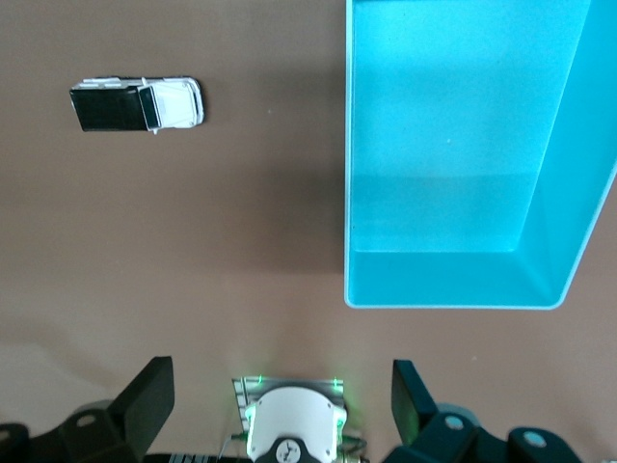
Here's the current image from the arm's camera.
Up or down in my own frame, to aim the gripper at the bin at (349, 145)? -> up
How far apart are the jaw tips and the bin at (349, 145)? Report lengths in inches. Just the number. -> 8.7
